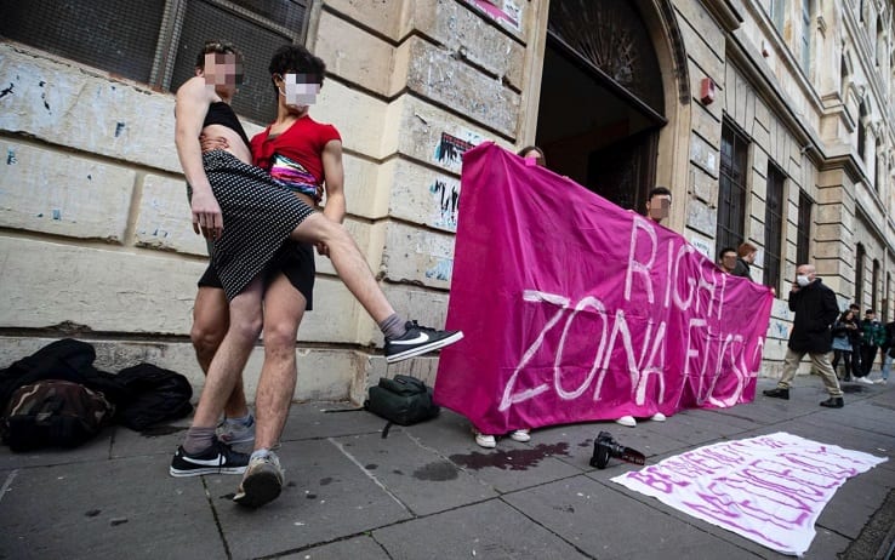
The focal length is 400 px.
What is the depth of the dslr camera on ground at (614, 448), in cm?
227.9
